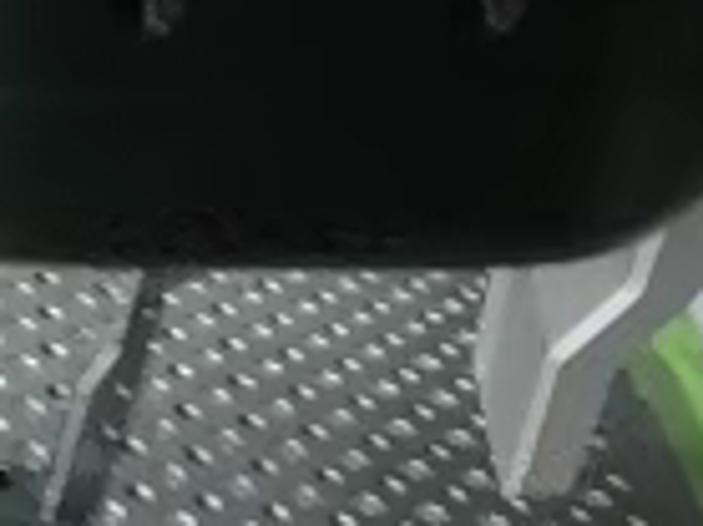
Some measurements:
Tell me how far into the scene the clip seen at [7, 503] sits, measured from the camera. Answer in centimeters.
about 20.6 centimeters

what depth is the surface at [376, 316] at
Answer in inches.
about 21.2 inches

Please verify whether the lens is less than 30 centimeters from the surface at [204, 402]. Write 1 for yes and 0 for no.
0

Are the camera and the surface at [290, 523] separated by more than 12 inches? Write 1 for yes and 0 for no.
1

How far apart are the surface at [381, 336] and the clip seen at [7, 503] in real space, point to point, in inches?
about 12.9 inches

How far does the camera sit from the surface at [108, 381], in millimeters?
about 200 millimeters

